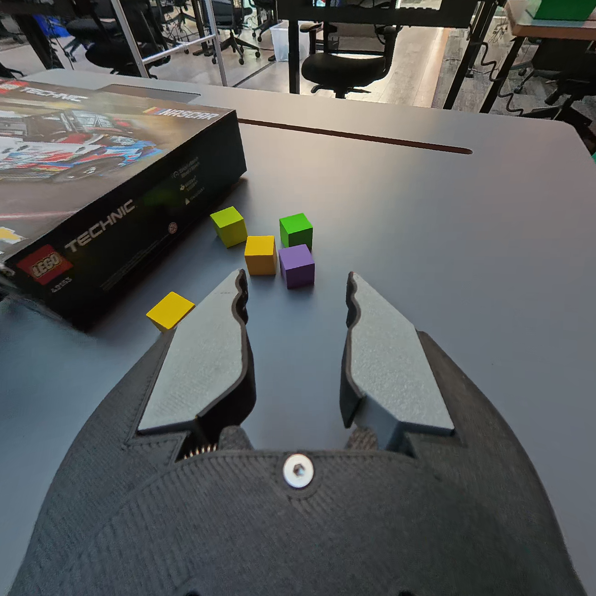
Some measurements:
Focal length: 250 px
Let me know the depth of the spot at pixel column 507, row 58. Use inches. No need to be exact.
51 in
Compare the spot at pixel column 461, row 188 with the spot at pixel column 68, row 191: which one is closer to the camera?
The spot at pixel column 68, row 191
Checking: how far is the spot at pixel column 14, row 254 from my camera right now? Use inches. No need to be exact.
6 in
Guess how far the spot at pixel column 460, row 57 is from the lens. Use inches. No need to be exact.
134 in
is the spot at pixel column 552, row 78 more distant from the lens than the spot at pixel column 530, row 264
Yes
